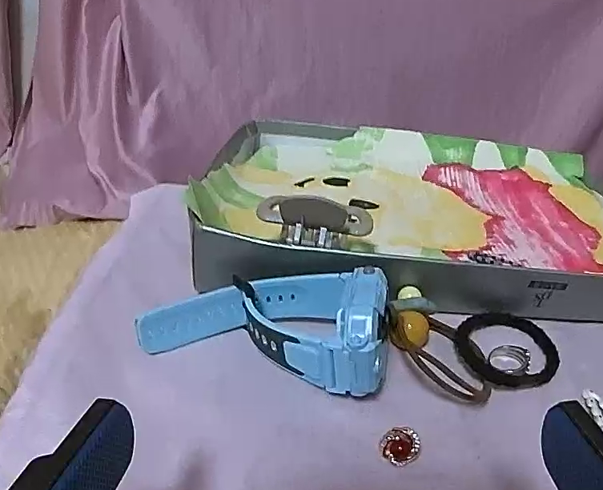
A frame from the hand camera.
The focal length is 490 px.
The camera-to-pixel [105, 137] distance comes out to 811 millimeters.
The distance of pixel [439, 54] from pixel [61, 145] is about 796 millimeters.
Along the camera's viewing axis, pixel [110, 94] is 834 millimeters out.
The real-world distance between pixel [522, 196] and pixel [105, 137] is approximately 694 millimeters.
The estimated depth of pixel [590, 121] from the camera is 981 millimeters.
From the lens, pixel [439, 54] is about 966 millimeters away.
